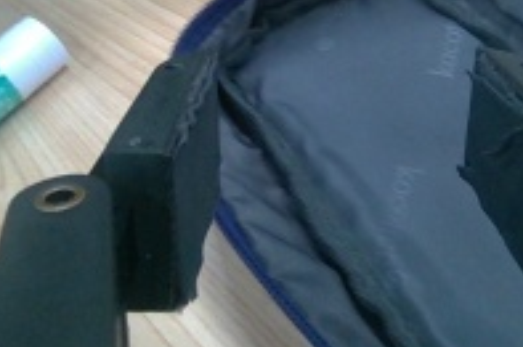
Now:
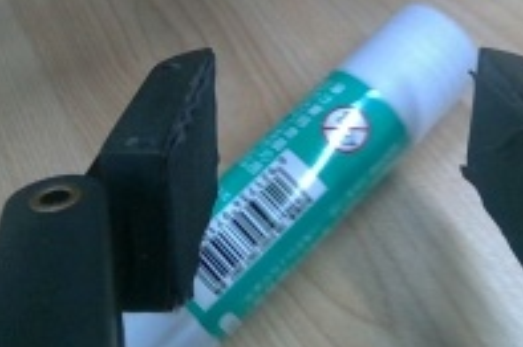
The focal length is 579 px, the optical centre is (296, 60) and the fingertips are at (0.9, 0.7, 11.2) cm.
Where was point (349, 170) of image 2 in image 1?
out of view
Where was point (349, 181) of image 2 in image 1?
out of view
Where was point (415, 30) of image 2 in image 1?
[24, 31]
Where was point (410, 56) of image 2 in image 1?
[18, 45]
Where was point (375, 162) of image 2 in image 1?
out of view
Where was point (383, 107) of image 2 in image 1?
out of view
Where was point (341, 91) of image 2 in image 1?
out of view
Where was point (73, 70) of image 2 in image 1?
out of view
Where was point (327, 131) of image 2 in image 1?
out of view
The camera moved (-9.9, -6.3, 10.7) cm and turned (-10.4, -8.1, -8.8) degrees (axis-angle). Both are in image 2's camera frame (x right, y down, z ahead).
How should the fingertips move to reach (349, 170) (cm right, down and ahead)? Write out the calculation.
Same point in image 1: out of view, so can't triangulate
Depth by eye ≈ 11.8 cm
Right of the camera = (x - centre x) · depth / focal length = (349 - 296) · 11.8 / 579 = 1.1 cm
Down from the camera = (y - centre y) · depth / focal length = (170 - 60) · 11.8 / 579 = 2.2 cm
From the fingertips = (right, down, depth) - fingertips = (1.1, 2.2, 11.8) - (0.9, 0.7, 11.2) = (0.2, 1.5, 0.6) cm
If I closed now, would that point be between the fingertips? maybe
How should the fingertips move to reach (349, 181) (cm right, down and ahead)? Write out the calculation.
Same point in image 1: out of view, so can't triangulate
Depth by eye ≈ 11.8 cm
Right of the camera = (x - centre x) · depth / focal length = (349 - 296) · 11.8 / 579 = 1.1 cm
Down from the camera = (y - centre y) · depth / focal length = (181 - 60) · 11.8 / 579 = 2.5 cm
From the fingertips = (right, down, depth) - fingertips = (1.1, 2.5, 11.8) - (0.9, 0.7, 11.2) = (0.2, 1.8, 0.6) cm
If I closed now, would that point be between the fingertips? no
